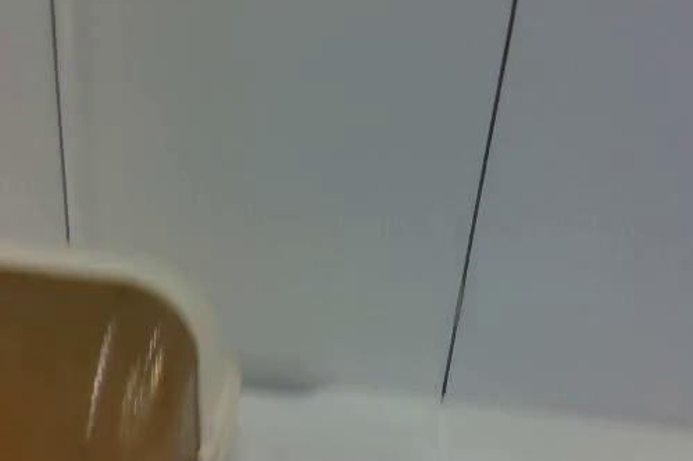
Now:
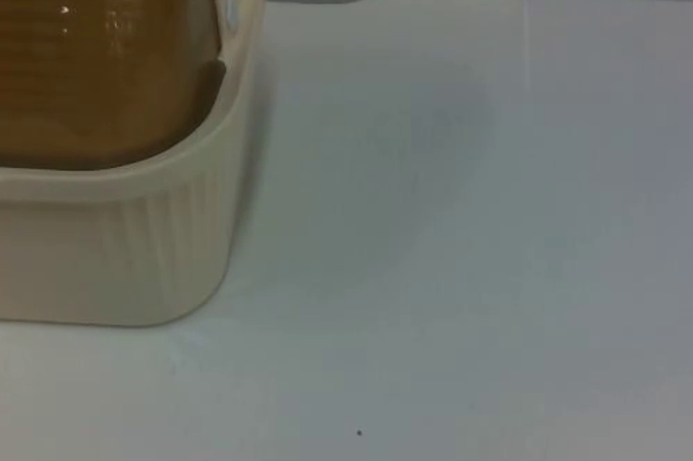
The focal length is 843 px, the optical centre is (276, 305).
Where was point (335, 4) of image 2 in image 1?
[291, 394]
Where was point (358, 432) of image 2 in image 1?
out of view
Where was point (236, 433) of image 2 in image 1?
out of view
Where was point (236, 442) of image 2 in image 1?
out of view
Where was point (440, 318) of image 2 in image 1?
out of view
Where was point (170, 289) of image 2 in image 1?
out of view
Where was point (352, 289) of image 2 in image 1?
out of view
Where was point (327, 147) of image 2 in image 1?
out of view
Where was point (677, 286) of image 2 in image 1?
out of view
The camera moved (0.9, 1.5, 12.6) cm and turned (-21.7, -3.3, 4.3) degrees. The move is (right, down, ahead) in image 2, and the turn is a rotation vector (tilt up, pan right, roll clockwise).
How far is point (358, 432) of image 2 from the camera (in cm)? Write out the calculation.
In image 1: out of view, so can't triangulate
Depth by eye: about 45.0 cm
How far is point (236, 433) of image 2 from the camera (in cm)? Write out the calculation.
In image 1: out of view, so can't triangulate
Depth by eye: about 45.2 cm
